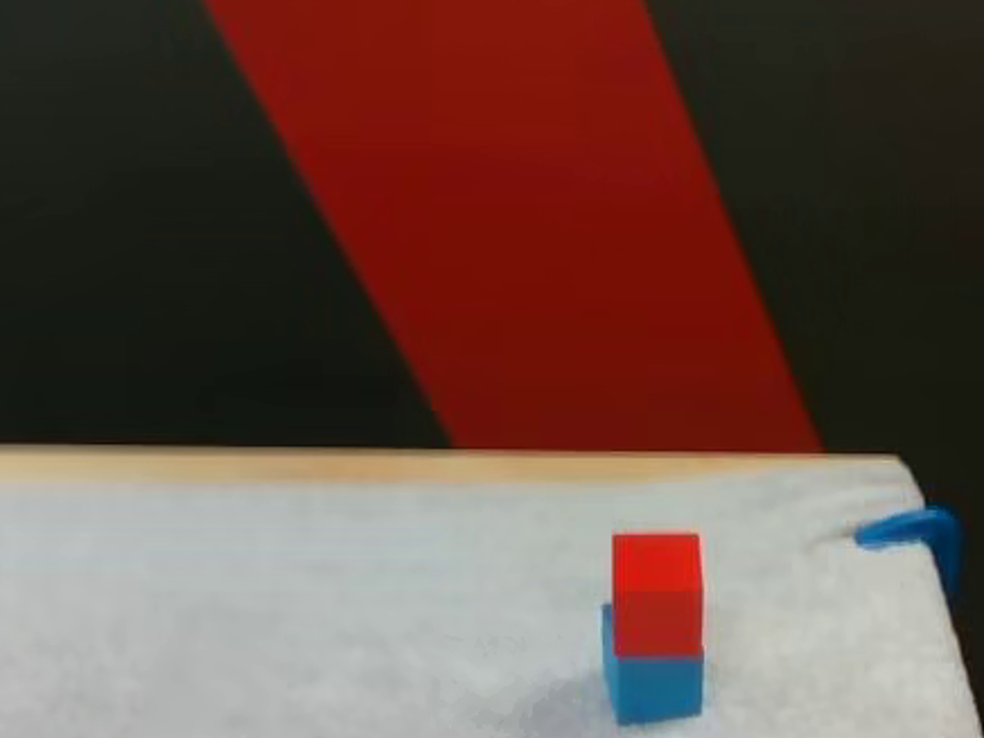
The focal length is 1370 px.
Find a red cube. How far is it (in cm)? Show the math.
Location: (653, 565)
Edges: (657, 533), (657, 655)
Apparent span = 655 - 533 = 122 px
Real span: about 5.3 cm
Depth = focal length * real span / apparent span = 1370 * 5.3 / 122 = 59.5 cm
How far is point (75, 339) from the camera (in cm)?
112.0
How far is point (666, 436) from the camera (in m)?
1.14
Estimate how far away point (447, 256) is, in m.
1.06
